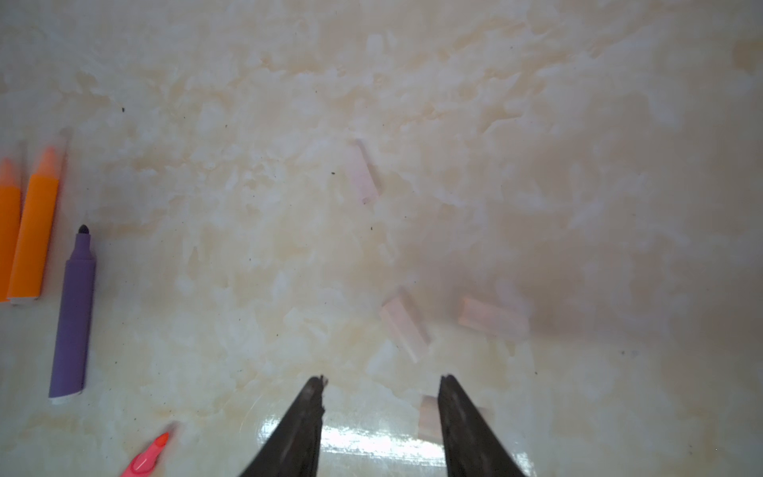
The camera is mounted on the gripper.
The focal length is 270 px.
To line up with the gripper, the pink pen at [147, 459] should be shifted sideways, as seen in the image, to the right.
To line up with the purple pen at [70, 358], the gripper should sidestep left.
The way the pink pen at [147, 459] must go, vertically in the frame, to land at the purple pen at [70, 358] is up.
